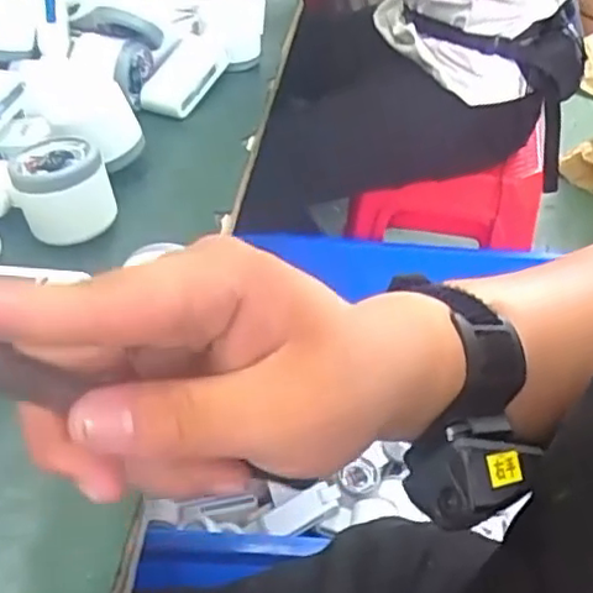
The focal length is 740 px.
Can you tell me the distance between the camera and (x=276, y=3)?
34.67 inches

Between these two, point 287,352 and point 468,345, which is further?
point 468,345

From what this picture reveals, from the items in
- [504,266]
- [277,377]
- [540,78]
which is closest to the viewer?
[277,377]

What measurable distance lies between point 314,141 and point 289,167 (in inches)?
2.23

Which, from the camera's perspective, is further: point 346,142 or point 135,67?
point 346,142

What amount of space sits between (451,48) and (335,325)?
918mm

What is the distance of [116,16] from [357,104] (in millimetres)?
589

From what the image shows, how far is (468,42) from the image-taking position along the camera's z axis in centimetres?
105.1

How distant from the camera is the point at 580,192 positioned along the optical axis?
76.14 inches

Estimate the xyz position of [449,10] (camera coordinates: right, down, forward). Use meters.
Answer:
(0.210, -0.393, 1.017)

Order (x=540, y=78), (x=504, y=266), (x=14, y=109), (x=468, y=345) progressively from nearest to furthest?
1. (x=468, y=345)
2. (x=14, y=109)
3. (x=540, y=78)
4. (x=504, y=266)

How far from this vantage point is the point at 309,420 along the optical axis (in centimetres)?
22.3

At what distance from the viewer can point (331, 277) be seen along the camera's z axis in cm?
109.0

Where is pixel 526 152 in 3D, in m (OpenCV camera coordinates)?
(0.353, -0.220, 1.126)

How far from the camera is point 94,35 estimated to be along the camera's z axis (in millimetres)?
635

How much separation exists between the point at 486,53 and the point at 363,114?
8.22 inches

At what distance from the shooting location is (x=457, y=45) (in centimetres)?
104.9

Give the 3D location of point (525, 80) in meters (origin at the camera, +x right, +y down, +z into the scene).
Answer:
(0.325, -0.305, 1.043)

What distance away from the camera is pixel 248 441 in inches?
8.67

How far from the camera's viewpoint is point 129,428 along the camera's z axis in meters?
0.21

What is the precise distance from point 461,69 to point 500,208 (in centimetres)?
22.4

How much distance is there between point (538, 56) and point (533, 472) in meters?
0.88

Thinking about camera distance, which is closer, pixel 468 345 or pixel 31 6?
pixel 468 345
